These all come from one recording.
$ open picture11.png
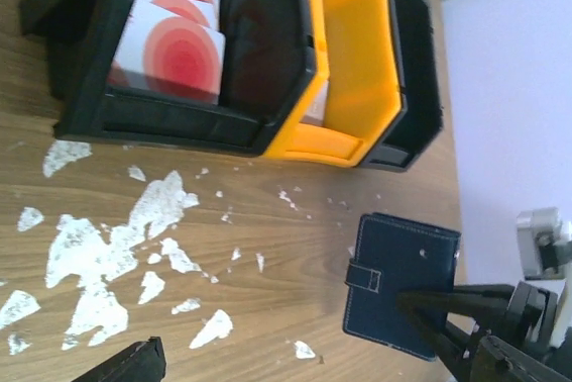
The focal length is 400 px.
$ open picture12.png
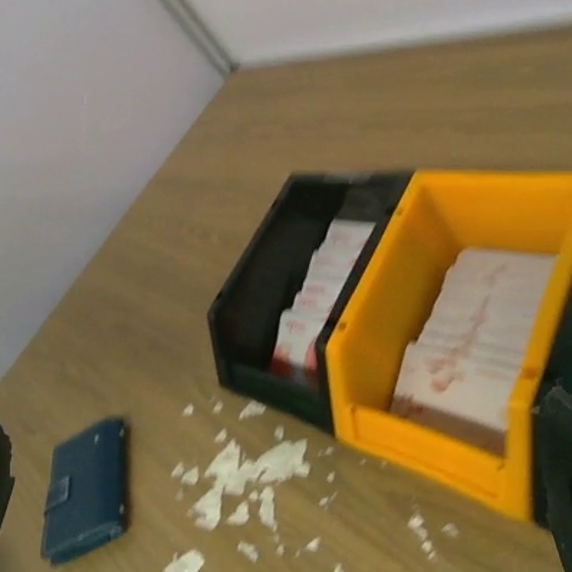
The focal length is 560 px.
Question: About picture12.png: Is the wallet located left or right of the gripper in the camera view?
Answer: left

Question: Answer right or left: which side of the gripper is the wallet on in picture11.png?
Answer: right

